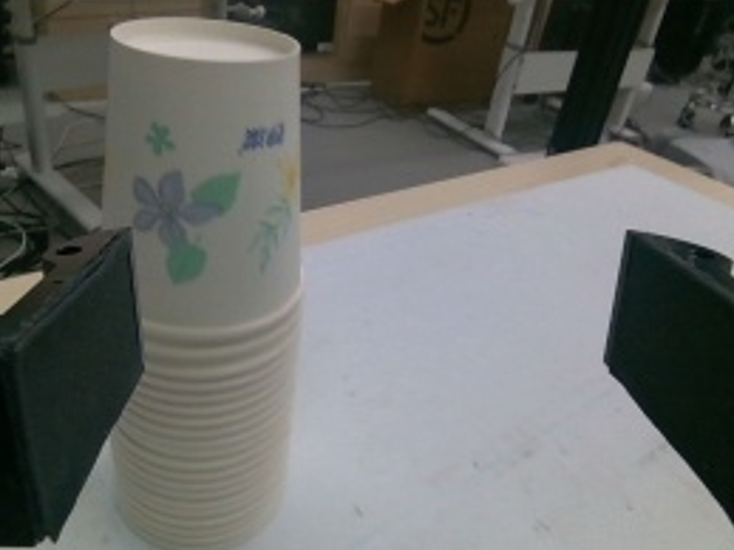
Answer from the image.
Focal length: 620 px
i need the depth for the spot at [624, 472]
(in inches) Leave out the unit.
12.2
please estimate depth for the spot at [384, 21]
(in inches) Leave out the unit.
104.8
How far into the scene is the spot at [267, 216], counting from the camera? (in inches) Leave out the unit.
7.0
What depth does the camera see the spot at [392, 259] at? (in inches) Leave out the unit.
17.5
Judge whether the spot at [250, 208] lies more than 2.8 inches away from the camera.
Yes
